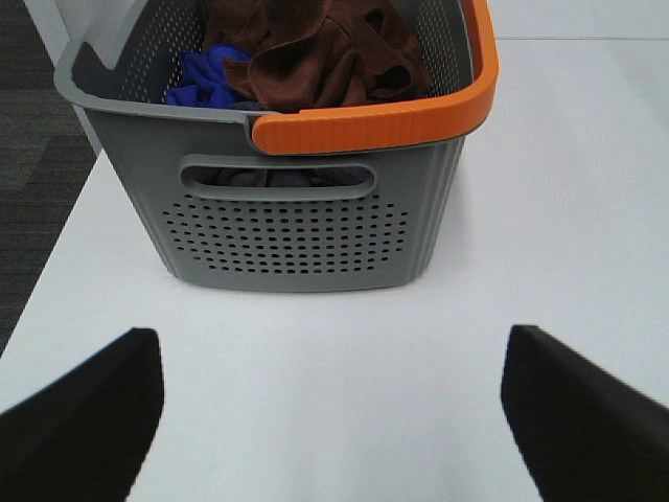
what is distance of the spot at pixel (609, 300) to the camera
1) 0.21 m
2) 0.42 m
2

Which one's further back, the towel located at (314, 51) or the blue cloth located at (204, 74)?
1) the blue cloth
2) the towel
1

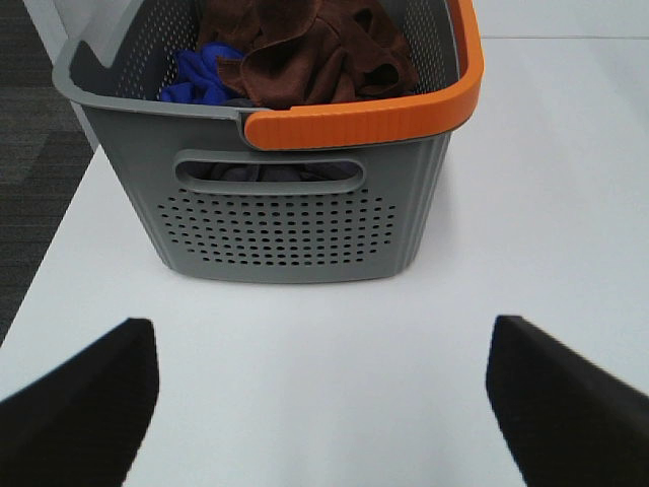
what is distance of the spot at pixel (279, 360) to the camera
1) 0.14 m
2) 0.39 m
3) 0.23 m
4) 0.09 m
2

Which one's further back, the white table located at (538, 183) or the grey basket located at (295, 224)?
1) the white table
2) the grey basket
1

